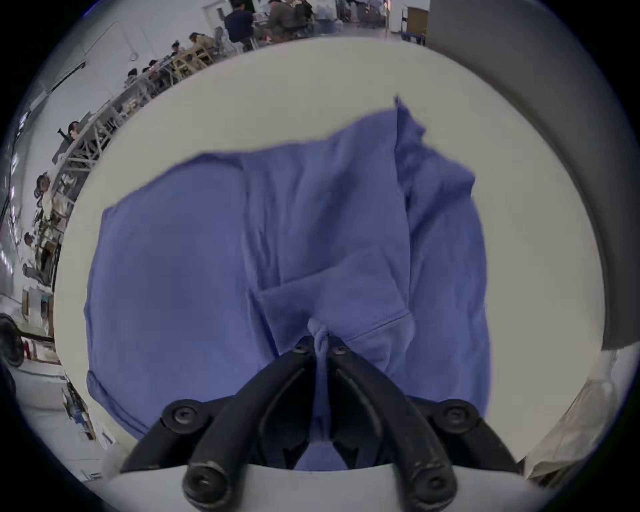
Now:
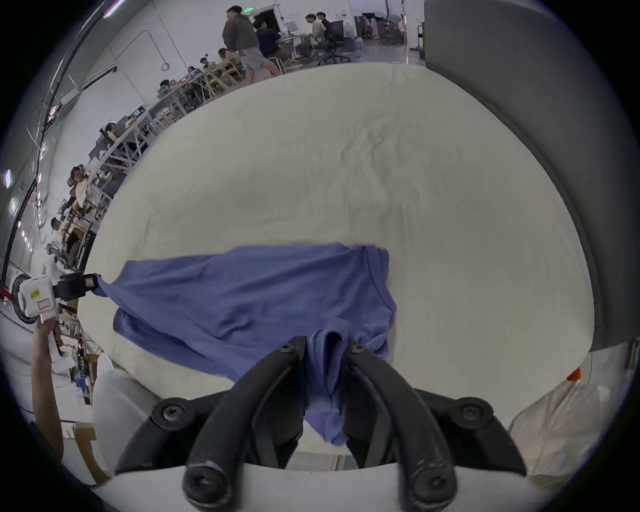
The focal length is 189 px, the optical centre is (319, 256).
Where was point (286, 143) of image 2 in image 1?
[285, 115]
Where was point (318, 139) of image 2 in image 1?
[336, 110]
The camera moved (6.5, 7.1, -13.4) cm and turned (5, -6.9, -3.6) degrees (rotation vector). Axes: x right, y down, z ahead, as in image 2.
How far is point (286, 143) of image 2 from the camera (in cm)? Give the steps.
Match in image 1: (285, 115)
Lens distortion: too large to triangulate
Estimated depth ~ 37.2 cm
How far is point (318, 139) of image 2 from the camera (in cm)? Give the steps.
Match in image 1: (336, 110)
Lens distortion: too large to triangulate
Estimated depth ~ 35.7 cm
